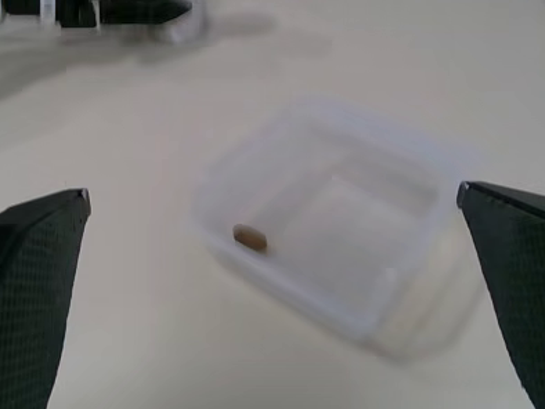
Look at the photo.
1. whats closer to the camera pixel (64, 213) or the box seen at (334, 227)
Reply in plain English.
Weighing pixel (64, 213) against the box seen at (334, 227) for camera distance, the nearer is pixel (64, 213).
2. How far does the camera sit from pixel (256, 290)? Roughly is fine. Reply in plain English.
The distance between the camera and pixel (256, 290) comes out to 0.28 metres.
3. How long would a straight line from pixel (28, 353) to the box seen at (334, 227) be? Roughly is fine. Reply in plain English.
The 3D distance between pixel (28, 353) and the box seen at (334, 227) comes to 0.24 metres.
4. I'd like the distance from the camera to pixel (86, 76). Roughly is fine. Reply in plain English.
From the lens, pixel (86, 76) is about 0.42 metres away.
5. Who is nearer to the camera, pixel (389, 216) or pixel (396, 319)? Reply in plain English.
Pixel (389, 216) and pixel (396, 319) differ in depth, and the closer of them is pixel (396, 319).
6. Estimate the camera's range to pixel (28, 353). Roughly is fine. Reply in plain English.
The distance from the camera to pixel (28, 353) is 0.07 metres.
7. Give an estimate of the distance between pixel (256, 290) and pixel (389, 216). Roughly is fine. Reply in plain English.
A straight line from pixel (256, 290) to pixel (389, 216) would be 0.09 metres long.
